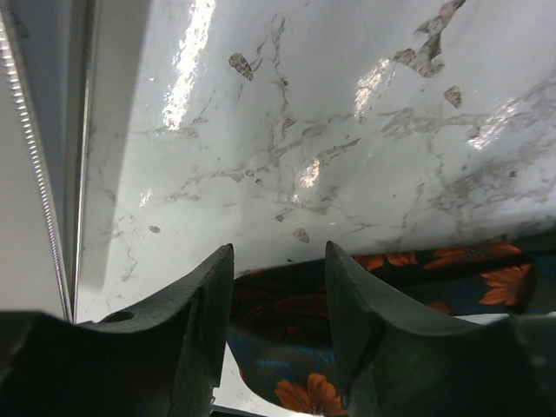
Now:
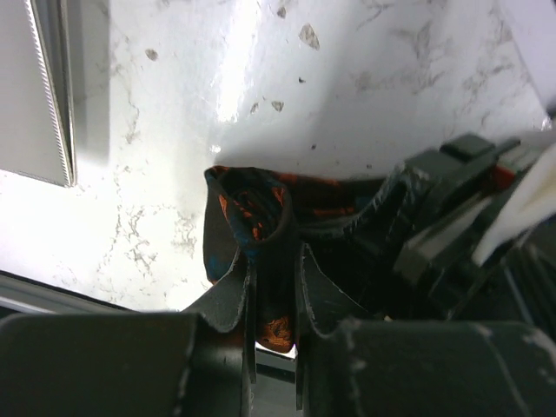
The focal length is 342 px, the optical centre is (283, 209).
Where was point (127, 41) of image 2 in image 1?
[131, 218]
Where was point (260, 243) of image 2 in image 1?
moved
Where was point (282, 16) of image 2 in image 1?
[279, 220]
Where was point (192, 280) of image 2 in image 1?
hidden
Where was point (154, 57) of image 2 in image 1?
[156, 231]
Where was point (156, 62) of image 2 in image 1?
[158, 234]
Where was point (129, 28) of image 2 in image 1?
[134, 210]
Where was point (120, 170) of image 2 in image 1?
[112, 296]
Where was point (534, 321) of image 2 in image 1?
on the gripper
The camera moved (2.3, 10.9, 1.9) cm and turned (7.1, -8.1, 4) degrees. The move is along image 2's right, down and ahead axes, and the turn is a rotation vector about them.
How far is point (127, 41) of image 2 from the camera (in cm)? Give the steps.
In image 1: (131, 218)
Lens distortion: small
Without the rotation = (131, 218) rotated by (-7.1, 8.1, -4) degrees = (187, 268)
Parallax in y = 268 - 41 = 227 px
Pixels from centre = 268 - 209 = 59 px
Depth = (focal length * move down - pixels from centre * move ahead) / parallax = (342 * 10.9 - 59 * 1.9) / 227 = (3727.8 - 112.1) / 227 = 3615.7 / 227 = 15.9 cm
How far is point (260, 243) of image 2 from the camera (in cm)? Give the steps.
In image 1: it moved, so can't triangulate
Depth: about 11.8 cm
